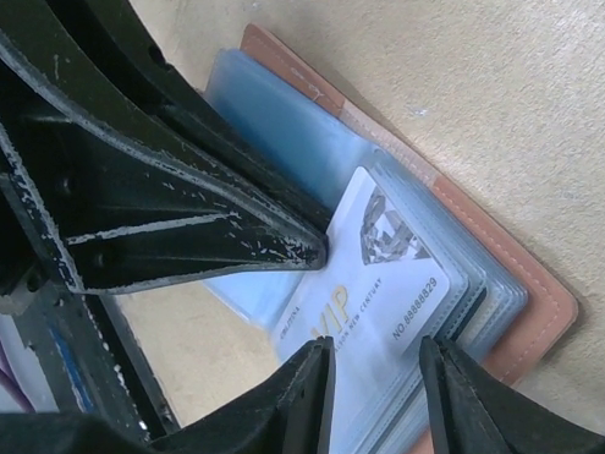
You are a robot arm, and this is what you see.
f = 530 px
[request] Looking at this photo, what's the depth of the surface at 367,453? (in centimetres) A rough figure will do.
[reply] 17
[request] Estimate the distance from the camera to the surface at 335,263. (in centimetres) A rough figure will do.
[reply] 18
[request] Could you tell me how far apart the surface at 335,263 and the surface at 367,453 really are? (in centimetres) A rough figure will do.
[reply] 6
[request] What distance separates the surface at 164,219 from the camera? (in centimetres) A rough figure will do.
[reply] 17
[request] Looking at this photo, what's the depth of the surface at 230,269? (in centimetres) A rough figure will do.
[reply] 18
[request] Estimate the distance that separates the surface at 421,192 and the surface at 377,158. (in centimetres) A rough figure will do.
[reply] 2
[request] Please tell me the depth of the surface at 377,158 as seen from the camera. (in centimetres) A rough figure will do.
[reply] 17
